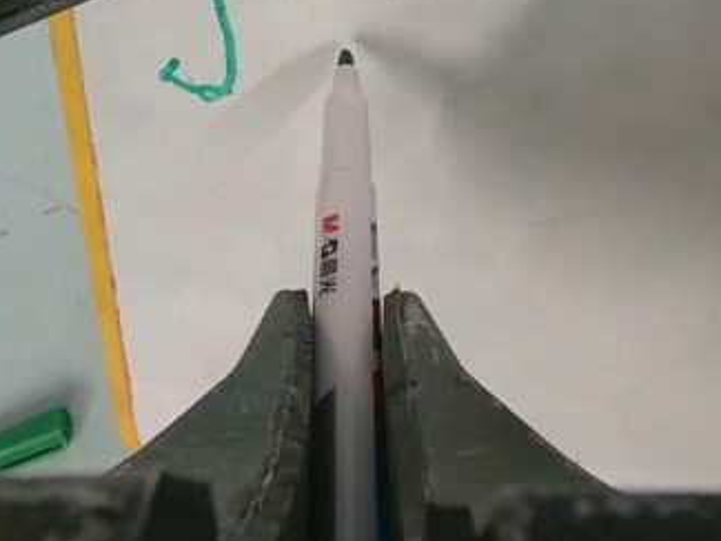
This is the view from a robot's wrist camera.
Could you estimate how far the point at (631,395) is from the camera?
0.224 metres.
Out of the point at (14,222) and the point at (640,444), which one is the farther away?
The point at (14,222).
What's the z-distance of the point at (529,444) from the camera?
0.088 metres.
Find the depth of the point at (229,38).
0.191 metres.
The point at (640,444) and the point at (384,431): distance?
0.145 metres.
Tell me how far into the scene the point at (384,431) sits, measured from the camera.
0.105 metres.
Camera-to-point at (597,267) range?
0.203 metres.
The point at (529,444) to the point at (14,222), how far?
0.285 metres.
